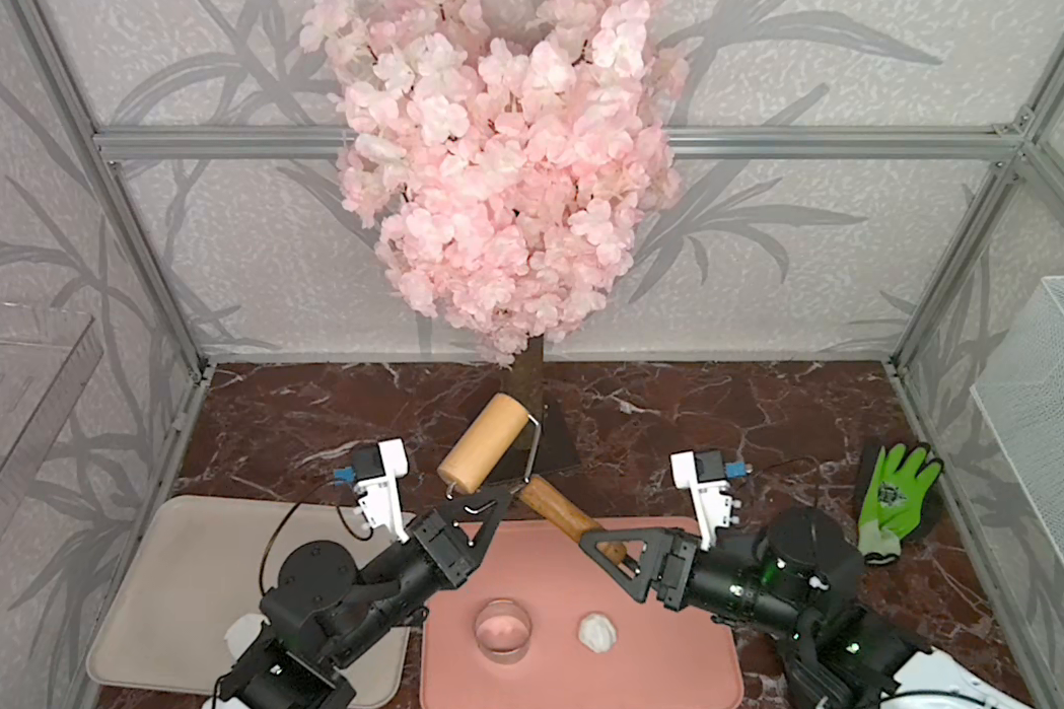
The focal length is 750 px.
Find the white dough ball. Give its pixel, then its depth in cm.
(596, 633), 89.9 cm
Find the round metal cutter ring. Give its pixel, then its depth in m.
(502, 626), 0.937 m
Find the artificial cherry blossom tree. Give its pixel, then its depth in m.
(506, 176), 0.644 m
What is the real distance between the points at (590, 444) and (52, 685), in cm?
76.2
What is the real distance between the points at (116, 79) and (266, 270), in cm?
31.2
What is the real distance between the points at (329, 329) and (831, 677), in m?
0.920
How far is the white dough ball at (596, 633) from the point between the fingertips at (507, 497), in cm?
29.7
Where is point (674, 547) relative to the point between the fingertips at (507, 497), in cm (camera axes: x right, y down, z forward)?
14.5, 3.9, -4.1
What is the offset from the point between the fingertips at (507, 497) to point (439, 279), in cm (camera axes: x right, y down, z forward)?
-6.4, -20.3, 0.9
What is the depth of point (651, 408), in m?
1.163
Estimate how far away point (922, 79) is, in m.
0.924
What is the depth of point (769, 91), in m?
0.938
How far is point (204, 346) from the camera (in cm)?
124.3
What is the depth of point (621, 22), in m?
0.551
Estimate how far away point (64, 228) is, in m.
0.937
